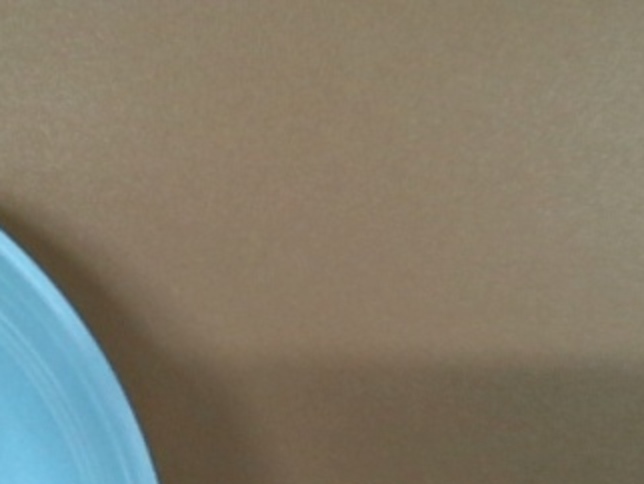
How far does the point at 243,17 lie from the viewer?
170 millimetres

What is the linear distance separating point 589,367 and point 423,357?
0.122ft

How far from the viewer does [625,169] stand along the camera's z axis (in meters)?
0.18

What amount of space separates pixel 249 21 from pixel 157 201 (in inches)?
1.70

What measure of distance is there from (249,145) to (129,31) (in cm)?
3.5

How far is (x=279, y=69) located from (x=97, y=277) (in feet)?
0.20

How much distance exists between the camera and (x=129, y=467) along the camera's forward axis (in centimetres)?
15.3

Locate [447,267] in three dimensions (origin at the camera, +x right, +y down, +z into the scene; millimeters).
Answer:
(27, 6, 175)

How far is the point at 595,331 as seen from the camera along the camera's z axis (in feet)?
0.59

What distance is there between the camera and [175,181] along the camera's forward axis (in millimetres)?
168

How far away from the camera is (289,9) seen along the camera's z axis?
17.1 cm

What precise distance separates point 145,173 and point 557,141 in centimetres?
9.0

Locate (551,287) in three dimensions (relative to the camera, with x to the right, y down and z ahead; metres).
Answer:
(0.050, 0.010, 0.178)

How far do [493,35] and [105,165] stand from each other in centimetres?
8.8

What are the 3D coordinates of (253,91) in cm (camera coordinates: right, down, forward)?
(-1.5, -3.2, 17.0)

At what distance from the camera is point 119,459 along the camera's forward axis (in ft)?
0.51

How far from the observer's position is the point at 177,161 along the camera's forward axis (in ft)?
0.55

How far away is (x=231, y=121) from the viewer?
0.17 meters
